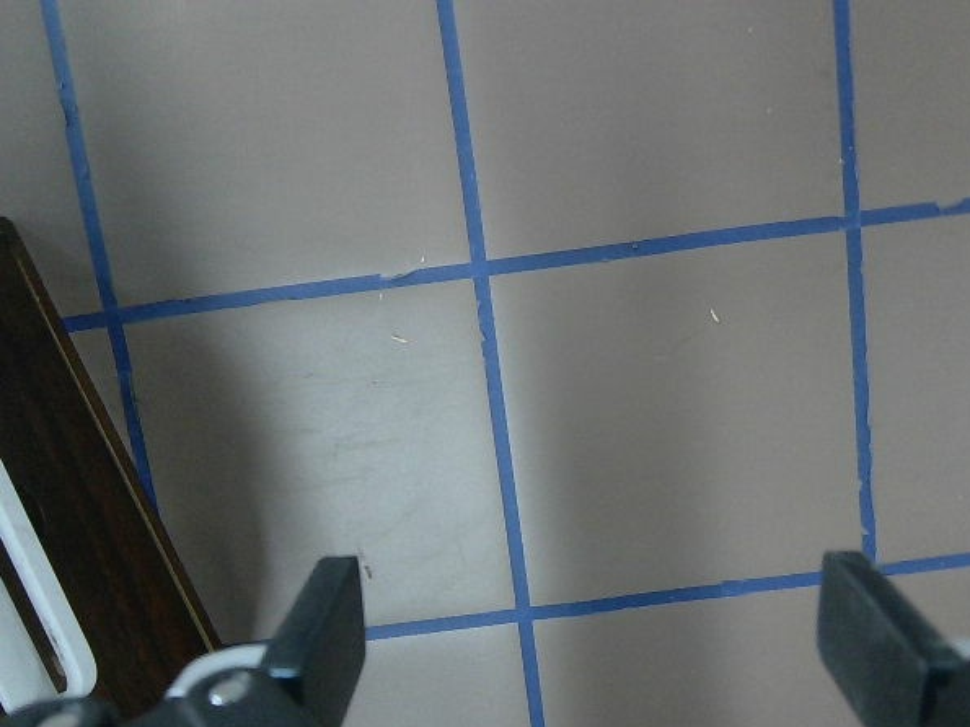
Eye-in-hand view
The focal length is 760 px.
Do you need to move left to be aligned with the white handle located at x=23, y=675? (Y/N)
Y
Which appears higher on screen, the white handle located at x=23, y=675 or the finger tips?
The finger tips are higher in the image.
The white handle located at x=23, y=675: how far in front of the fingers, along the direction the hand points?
147 mm along the approach axis.
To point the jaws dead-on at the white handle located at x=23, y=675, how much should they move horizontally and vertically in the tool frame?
It's 239 mm to the left and 121 mm down in the gripper's frame.
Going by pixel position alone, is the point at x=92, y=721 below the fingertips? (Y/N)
Y.
